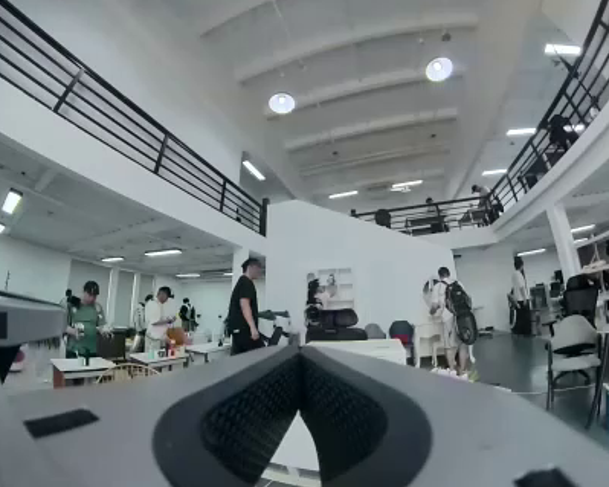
<question>whether the surface at (150, 168) is farther from the viewer than the surface at (493, 351)</question>
<answer>No.</answer>
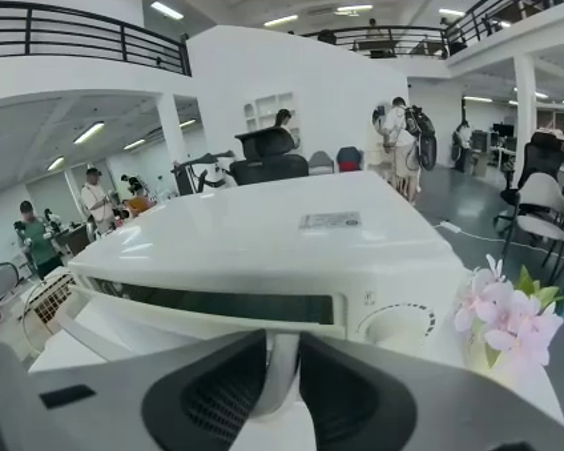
<question>whether the surface at (145, 172) is farther from the viewer than the surface at (361, 249)</question>
<answer>Yes.</answer>
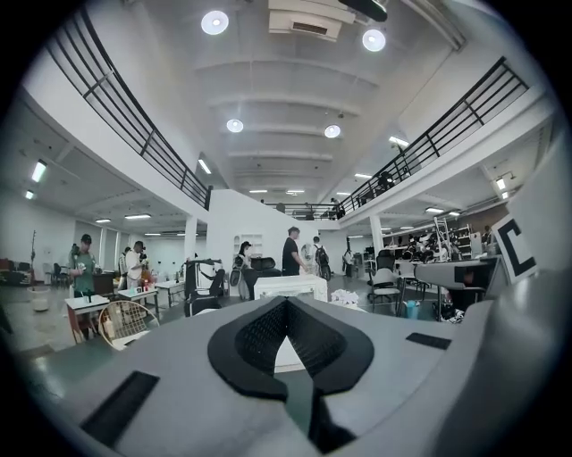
<question>whether the surface at (191, 218) is farther from the viewer than the surface at (268, 150)</question>
<answer>No.</answer>
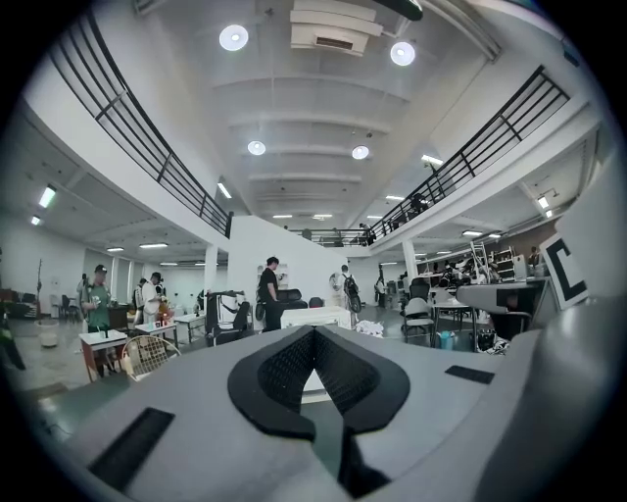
<question>whether the surface at (301, 302) is farther from the viewer than the surface at (334, 201)</question>
<answer>No.</answer>
